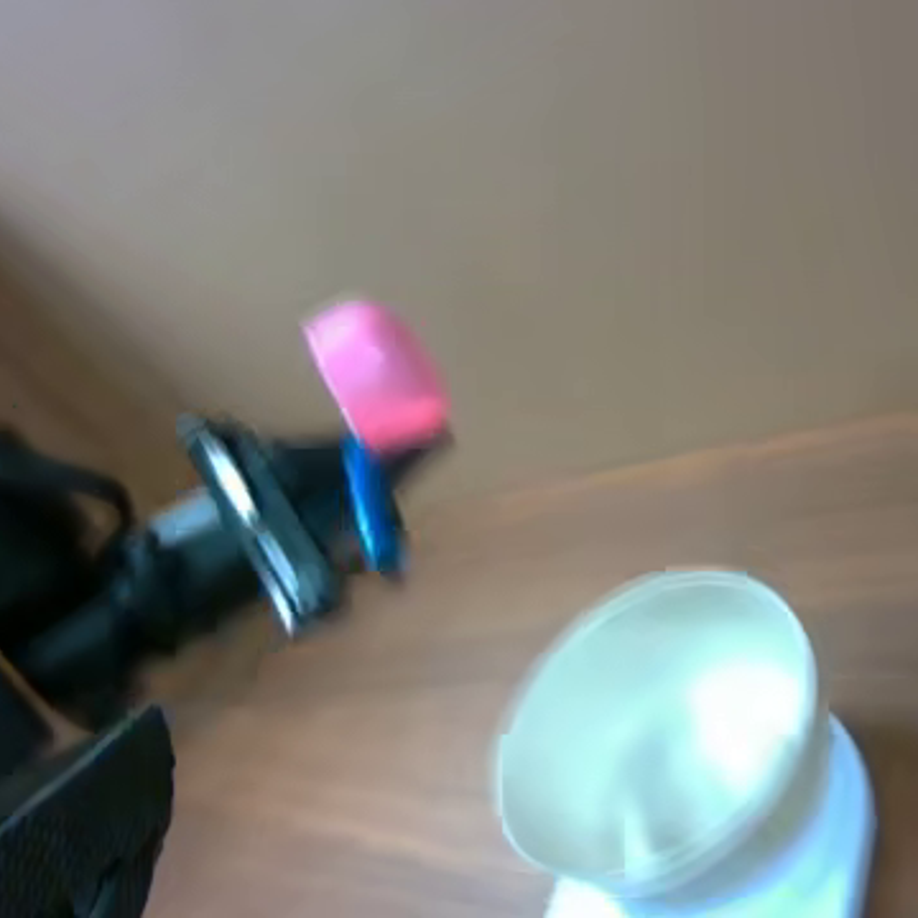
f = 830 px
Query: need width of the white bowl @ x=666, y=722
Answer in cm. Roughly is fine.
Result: 16 cm
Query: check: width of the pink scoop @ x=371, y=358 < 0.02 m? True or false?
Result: false
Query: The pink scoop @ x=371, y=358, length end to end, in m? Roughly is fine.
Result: 0.07 m
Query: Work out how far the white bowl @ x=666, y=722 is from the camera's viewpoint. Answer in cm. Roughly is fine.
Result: 46 cm
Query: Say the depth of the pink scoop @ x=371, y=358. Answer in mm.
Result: 350 mm
